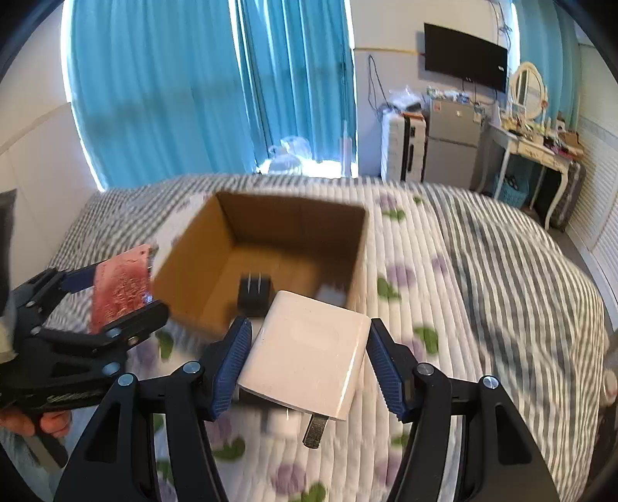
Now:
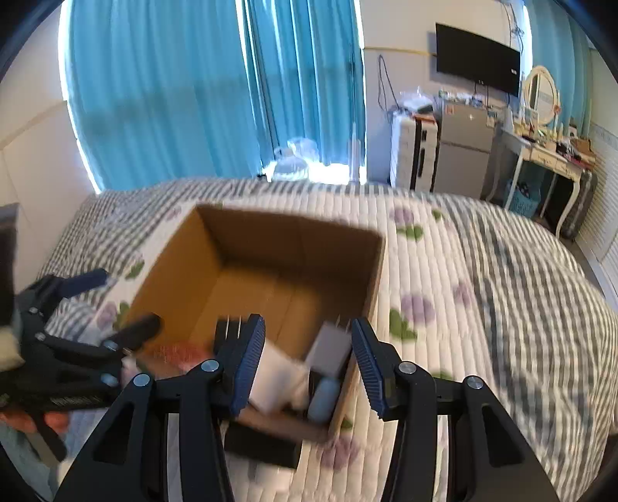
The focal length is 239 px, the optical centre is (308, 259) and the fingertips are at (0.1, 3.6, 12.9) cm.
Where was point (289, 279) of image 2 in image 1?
[292, 254]
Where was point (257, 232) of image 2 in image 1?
[265, 214]
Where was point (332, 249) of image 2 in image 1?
[328, 225]
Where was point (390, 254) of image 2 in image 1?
[376, 232]
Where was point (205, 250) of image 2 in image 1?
[220, 231]
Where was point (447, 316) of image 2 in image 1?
[427, 281]
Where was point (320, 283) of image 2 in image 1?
[318, 256]
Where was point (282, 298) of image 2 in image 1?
[286, 270]
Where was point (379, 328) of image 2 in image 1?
[369, 291]
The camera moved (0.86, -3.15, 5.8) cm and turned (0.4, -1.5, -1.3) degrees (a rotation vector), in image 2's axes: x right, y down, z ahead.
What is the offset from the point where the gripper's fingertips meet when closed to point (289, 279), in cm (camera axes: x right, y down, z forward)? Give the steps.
Match in image 1: (292, 254)
Lens distortion: small
Corrected for the turn = (292, 254) rotated by (-0.4, 1.5, 1.3) degrees = (298, 255)
Parallax in y = 255 - 279 = -24 px
Pixels from centre = 255 - 259 = -4 px
Depth = (focal length * move down - pixels from centre * move ahead) / parallax = (239 * (-3.15) - (-4) * 5.8) / (-24) = (-752.85 - (-23.2)) / (-24) = -729.65 / (-24) = 30.4 cm
Right of the camera = (x - centre x) * depth / focal length = (289 - 308) * 30.4 / 239 = -2.4 cm
Down from the camera = (y - centre y) * depth / focal length = (279 - 259) * 30.4 / 239 = 2.5 cm
Offset = (right, down, depth) - fingertips = (-2.4, 2.5, 30.4) - (0.1, 3.6, 12.9) = (-2.5, -1.1, 17.5) cm
Between the fingers? no
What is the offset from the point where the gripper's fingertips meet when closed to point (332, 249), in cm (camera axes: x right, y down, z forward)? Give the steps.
Match in image 1: (328, 225)
Lens distortion: small
Corrected for the turn = (328, 225) rotated by (-0.4, 1.5, 1.3) degrees = (335, 227)
Parallax in y = 227 - 249 = -22 px
Pixels from centre = 227 - 259 = -32 px
Depth = (focal length * move down - pixels from centre * move ahead) / parallax = (239 * (-3.15) - (-32) * 5.8) / (-22) = (-752.85 - (-185.6)) / (-22) = -567.25 / (-22) = 25.8 cm
Right of the camera = (x - centre x) * depth / focal length = (332 - 308) * 25.8 / 239 = 2.6 cm
Down from the camera = (y - centre y) * depth / focal length = (249 - 259) * 25.8 / 239 = -1.1 cm
Offset = (right, down, depth) - fingertips = (2.6, -1.1, 25.8) - (0.1, 3.6, 12.9) = (2.5, -4.7, 12.9) cm
Between the fingers? no
